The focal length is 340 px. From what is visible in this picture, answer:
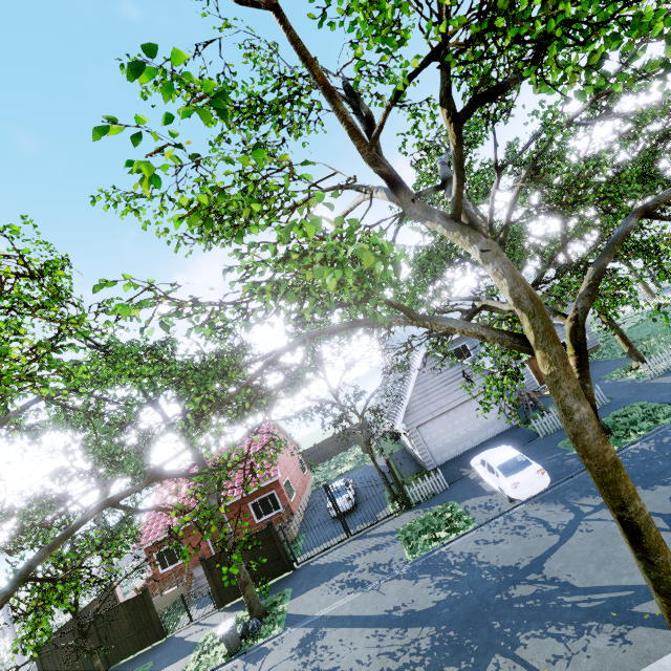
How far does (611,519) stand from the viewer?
9.94 metres

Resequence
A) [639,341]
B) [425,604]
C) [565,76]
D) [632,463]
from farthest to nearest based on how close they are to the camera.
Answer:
[639,341]
[632,463]
[425,604]
[565,76]

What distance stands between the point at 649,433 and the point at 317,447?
31.7 meters

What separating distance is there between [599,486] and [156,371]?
9614mm

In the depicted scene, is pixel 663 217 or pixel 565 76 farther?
pixel 663 217

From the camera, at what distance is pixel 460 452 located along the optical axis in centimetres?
1914

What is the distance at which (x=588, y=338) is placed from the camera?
27562 mm

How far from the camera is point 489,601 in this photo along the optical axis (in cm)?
929

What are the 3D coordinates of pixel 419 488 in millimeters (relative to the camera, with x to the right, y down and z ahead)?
(4304, 7779, 17109)

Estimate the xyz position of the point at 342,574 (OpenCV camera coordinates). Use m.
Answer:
(0.29, 10.16, 14.29)

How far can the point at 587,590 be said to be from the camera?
816 cm

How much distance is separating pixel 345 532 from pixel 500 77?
759 inches

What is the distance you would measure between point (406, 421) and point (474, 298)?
44.8ft

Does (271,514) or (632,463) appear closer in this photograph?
(632,463)

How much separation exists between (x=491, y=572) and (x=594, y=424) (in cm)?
819

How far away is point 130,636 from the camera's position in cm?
1653

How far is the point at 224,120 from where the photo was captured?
1.97 m

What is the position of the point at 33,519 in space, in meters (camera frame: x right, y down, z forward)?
(-13.12, 7.98, 14.55)

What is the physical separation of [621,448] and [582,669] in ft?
30.5

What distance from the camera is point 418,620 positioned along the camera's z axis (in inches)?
389

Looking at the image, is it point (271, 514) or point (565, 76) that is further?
point (271, 514)

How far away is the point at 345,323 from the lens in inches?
288

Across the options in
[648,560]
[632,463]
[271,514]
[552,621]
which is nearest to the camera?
[648,560]
